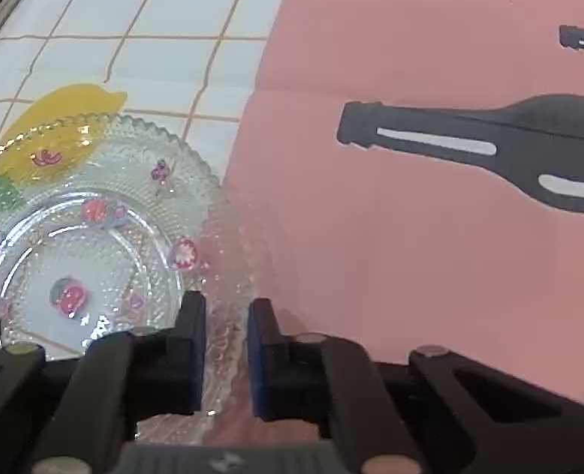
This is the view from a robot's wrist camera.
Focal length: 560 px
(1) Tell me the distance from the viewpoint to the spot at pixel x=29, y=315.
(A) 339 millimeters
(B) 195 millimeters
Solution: (B)
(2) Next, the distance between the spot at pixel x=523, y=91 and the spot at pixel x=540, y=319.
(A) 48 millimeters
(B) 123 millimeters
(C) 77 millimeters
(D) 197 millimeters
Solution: (C)
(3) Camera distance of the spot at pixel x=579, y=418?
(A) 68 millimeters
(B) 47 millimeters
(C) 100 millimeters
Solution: (A)
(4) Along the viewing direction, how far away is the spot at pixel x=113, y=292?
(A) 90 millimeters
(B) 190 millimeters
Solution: (B)
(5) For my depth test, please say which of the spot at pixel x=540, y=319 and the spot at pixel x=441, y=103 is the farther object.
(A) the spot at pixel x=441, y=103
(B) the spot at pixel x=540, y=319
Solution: (A)
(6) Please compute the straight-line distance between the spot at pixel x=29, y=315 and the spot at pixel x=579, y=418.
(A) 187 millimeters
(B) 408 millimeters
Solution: (A)
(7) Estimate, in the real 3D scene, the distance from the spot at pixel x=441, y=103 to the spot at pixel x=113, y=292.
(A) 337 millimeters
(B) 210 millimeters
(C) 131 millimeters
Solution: (C)
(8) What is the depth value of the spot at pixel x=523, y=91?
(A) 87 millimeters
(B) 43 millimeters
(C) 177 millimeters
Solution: (C)
